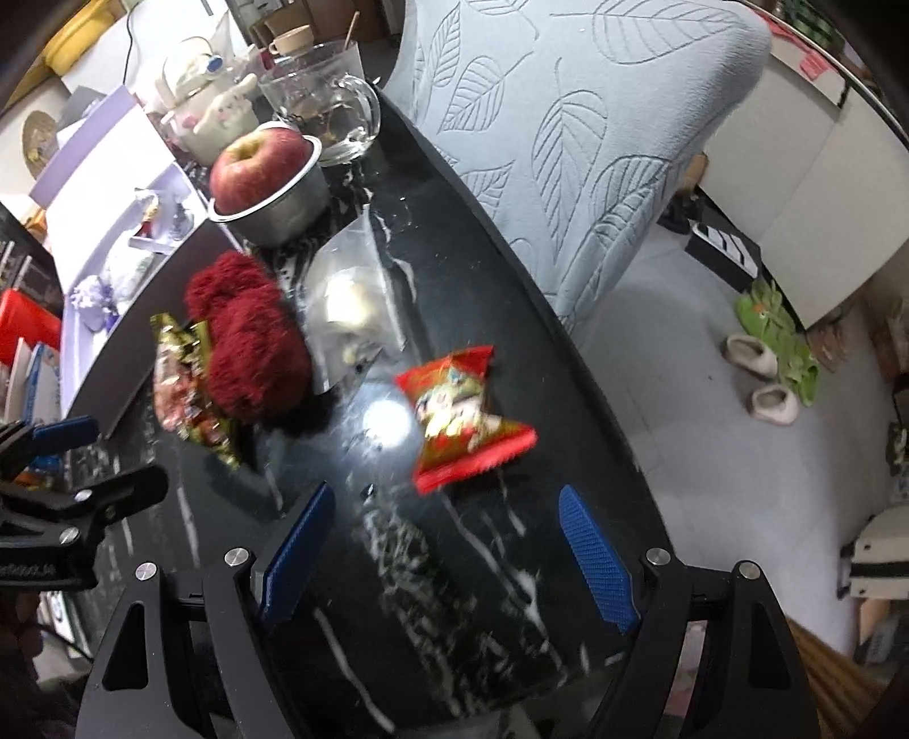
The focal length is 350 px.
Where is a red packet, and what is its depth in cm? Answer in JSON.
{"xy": [460, 414], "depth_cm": 13.9}
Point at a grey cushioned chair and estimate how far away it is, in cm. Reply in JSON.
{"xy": [568, 142], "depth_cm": 23.7}
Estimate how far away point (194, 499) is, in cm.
18.1
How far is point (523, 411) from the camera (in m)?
0.17
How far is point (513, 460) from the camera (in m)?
0.17
